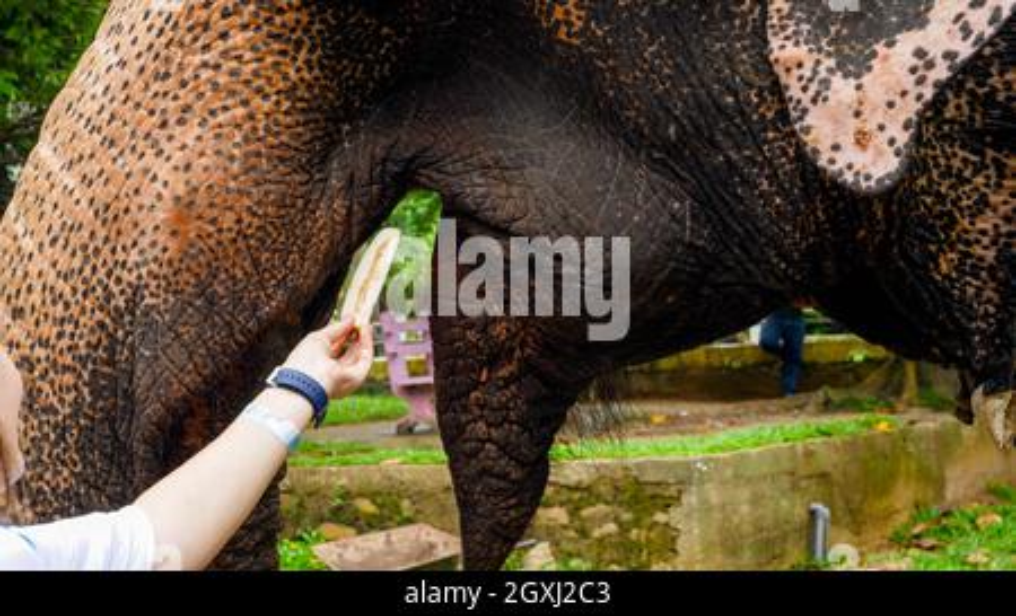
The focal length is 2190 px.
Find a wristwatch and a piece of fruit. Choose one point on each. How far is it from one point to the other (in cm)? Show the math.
Wristwatch: at (301, 389), depth ≈ 216.1 cm
Piece of fruit: at (371, 278), depth ≈ 240.6 cm
Difference in the image plane ≈ 12.5 cm
Depth difference = 240.6 - 216.1 = 24.5 cm
Straight-line distance = √(difference in the image plane² + depth difference²) = √(12.5² + 24.5²) = 27.5 cm
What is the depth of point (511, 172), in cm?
271.3
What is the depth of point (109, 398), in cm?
246.5
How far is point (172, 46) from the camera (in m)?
2.500
